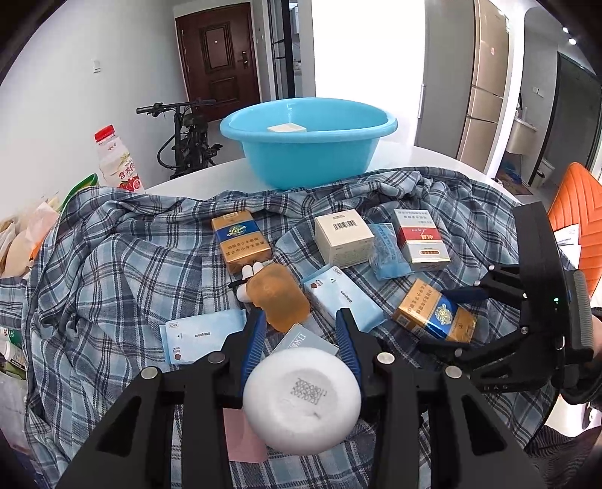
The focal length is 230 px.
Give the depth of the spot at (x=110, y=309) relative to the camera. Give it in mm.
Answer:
194 mm
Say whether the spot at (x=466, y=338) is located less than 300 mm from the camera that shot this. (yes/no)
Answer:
yes
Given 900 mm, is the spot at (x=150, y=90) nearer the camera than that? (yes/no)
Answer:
no
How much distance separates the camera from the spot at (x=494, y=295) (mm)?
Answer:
166 mm
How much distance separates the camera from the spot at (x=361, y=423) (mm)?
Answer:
140 mm
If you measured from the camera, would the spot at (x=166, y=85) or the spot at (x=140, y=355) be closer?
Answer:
the spot at (x=140, y=355)
